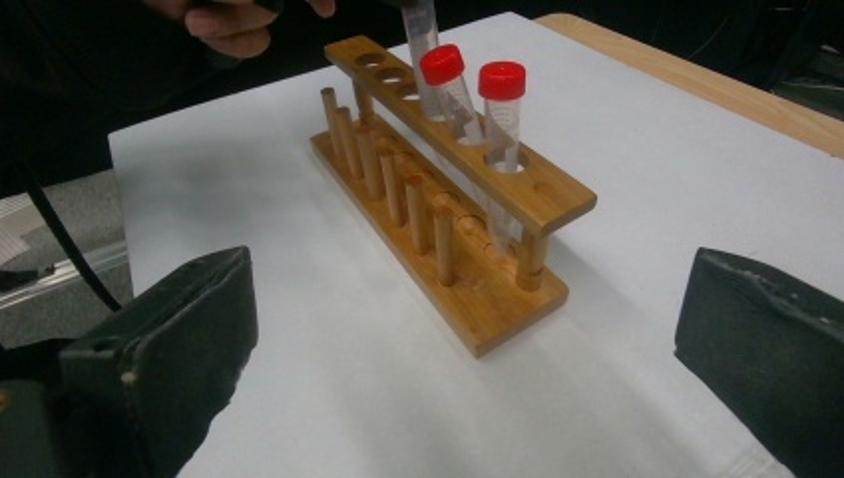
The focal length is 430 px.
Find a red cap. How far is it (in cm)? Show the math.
Position in the image: (502, 74)
Edge pixels: (480, 81), (524, 81)
Span in pixels = 524 - 480 = 44 px
True span ≈ 1.9 cm
Distance from the camera = focal length × true span / span in pixels = 430 × 1.9 / 44 = 18.6 cm
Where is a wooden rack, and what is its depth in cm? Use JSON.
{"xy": [494, 291], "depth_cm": 25.1}
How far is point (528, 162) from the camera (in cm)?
22.0
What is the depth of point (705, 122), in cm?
38.0
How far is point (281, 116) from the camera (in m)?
0.43
